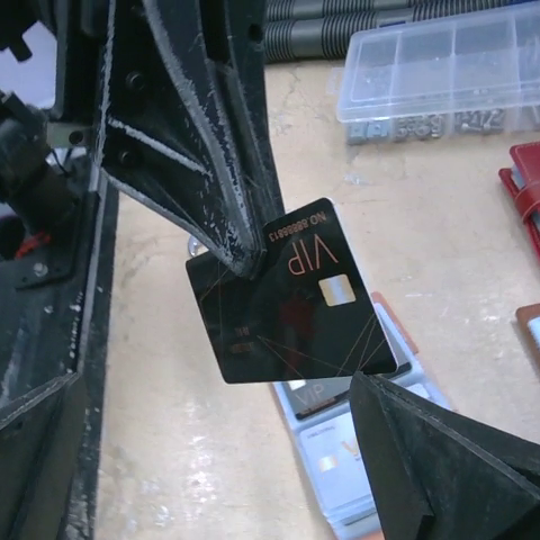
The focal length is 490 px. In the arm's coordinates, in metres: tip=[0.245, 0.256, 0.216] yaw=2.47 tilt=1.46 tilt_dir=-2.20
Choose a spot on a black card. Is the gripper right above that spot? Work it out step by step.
Black card: at (294, 329)
Where the gripper would land: (325, 494)
Gap right in the picture ≈ 0.021 m (measured in the arm's xy plane; from this camera angle, the point appears left of the landing spot)
Gap up in the picture ≈ 0.014 m
Picture right, in the arm's axes = (cos(yaw), sin(yaw)) = (cos(2.47), sin(2.47)) = (-0.783, 0.622)
Picture up, in the arm's axes = (-sin(yaw), cos(yaw)) = (-0.622, -0.783)
Move = gap right * picture right + gap up * picture up = 0.021 * (-0.783, 0.622) + 0.014 * (-0.622, -0.783) = (-0.025, 0.002) m
Goal = tip + move = (0.245, 0.256) + (-0.025, 0.002) = (0.220, 0.258) m
Length of the move = sqrt((-0.025)^2 + 0.002^2) = 0.025 m
Lined up (within 0.02 m)? 0.025 >= 0.02, so no
